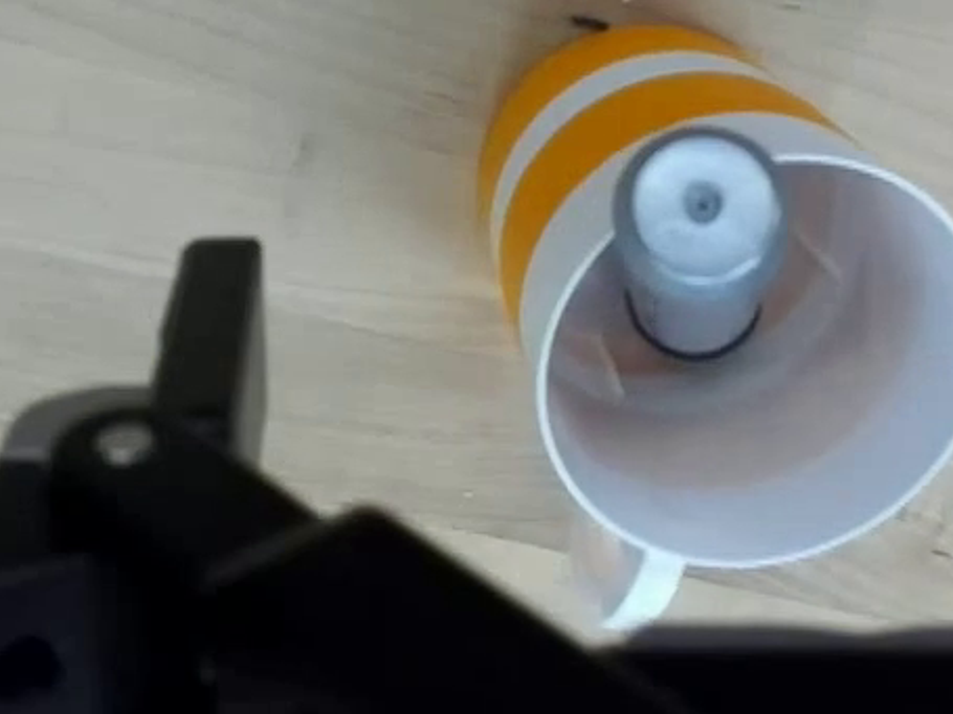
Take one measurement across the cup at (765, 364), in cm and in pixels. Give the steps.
Actual span: about 10.0 cm
Opposite edges: (646, 24), (830, 550)
Span in pixels = sqrt((830 - 646)^2 + (550 - 24)^2) = 557 px
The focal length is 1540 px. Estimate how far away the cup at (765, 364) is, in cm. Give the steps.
Distance from the camera = focal length * actual span / span in pixels = 1540 * 10.0 / 557 = 27.6 cm
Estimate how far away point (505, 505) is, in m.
0.338
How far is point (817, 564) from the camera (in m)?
0.352
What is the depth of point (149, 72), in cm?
29.6
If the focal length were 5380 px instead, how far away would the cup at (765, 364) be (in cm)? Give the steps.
Distance from the camera = focal length * actual span / span in pixels = 5380 * 10.0 / 557 = 96.6 cm
